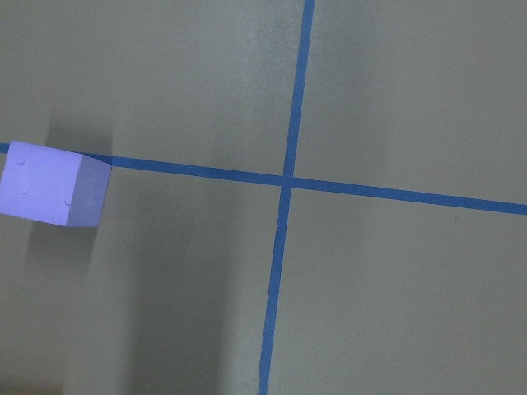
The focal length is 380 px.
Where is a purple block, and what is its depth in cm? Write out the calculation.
Position in the image: (53, 186)
Edge pixels: (45, 222), (60, 149)
Apparent span = sqrt((60 - 45)^2 + (222 - 149)^2) = 75 px
True span: about 6.0 cm
Distance = focal length * true span / apparent span = 380 * 6.0 / 75 = 30.4 cm
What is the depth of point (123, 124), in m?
0.37
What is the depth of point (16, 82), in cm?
37.6
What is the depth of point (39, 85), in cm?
37.6
